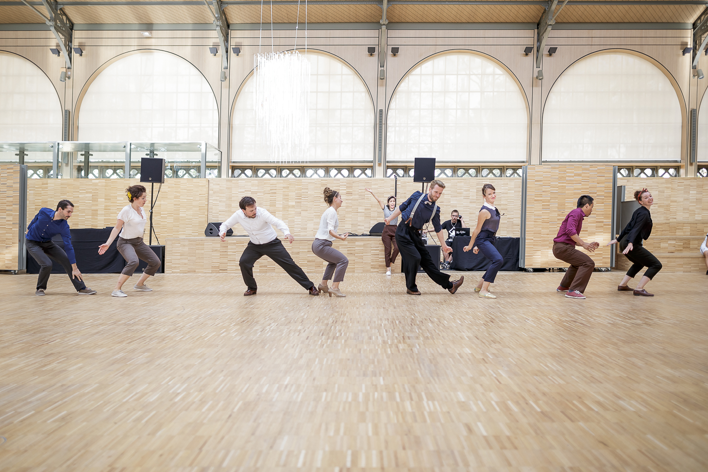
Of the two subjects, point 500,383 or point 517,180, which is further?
point 517,180

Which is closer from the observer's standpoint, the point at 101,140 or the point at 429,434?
the point at 429,434

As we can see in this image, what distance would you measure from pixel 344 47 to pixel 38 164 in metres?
9.70

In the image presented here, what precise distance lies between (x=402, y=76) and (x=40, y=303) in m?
12.6

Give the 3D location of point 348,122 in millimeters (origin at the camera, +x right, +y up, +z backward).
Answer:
(-193, 3894, -14620)

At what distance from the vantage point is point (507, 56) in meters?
14.5

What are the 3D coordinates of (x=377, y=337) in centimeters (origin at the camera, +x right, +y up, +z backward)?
(18, -76, -320)

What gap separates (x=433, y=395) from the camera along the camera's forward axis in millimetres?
2003

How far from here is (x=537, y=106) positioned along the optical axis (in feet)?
47.2

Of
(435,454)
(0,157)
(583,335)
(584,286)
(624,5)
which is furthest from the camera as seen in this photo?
(624,5)

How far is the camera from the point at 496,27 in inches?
570

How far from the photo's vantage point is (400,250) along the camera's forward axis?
5527mm

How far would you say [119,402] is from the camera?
1874mm

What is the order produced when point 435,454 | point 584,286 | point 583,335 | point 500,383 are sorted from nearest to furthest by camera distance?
point 435,454
point 500,383
point 583,335
point 584,286

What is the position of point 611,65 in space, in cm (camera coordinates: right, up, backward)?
(870, 575, -1448)

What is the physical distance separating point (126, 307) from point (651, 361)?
15.3ft

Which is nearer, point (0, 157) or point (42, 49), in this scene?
point (0, 157)

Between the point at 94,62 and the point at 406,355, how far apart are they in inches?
667

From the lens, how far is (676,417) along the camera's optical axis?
5.81 ft

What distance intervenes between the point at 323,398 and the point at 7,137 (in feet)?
59.7

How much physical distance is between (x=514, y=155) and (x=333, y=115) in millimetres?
6301

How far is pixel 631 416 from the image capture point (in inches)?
69.7

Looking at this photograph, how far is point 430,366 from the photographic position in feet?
8.07
